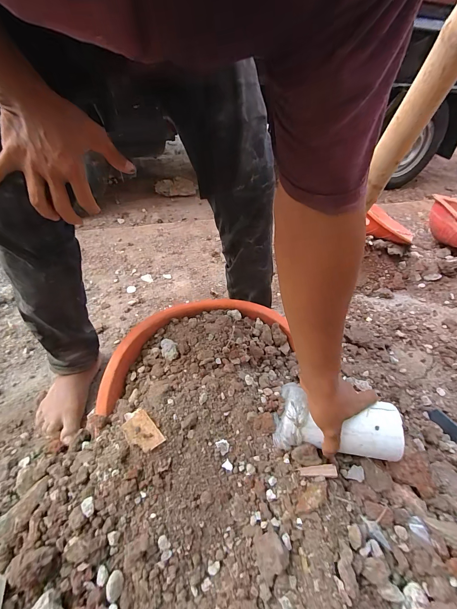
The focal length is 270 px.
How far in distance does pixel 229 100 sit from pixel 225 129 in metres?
0.034

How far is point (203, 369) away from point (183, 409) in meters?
0.090

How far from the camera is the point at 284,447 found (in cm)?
41.7

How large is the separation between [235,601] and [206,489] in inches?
5.06

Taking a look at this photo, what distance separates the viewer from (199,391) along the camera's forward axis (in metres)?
0.474

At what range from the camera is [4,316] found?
82.8 centimetres

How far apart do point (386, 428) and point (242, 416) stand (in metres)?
0.220

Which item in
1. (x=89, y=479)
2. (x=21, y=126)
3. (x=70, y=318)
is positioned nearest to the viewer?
(x=21, y=126)

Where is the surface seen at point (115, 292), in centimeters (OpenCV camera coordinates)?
(-40.2, -4.2, 97.0)

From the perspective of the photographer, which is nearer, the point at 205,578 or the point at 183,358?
the point at 205,578

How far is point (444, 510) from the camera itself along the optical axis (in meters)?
0.423

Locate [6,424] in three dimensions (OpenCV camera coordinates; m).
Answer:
(-0.466, 0.252, 0.570)

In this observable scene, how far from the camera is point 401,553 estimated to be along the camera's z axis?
37.5 centimetres

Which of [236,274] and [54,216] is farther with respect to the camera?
[236,274]

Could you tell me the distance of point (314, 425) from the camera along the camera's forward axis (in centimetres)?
40.9

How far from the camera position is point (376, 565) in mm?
355

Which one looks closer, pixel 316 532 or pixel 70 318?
pixel 316 532

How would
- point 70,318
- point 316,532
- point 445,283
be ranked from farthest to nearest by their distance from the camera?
point 445,283 > point 70,318 > point 316,532

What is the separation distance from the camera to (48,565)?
37.4cm

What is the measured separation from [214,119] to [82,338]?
1.624 ft

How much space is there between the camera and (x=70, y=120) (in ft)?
1.131

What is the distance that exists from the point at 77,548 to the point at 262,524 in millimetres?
263

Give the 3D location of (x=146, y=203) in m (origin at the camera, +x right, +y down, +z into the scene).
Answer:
(-0.481, -0.593, 1.600)
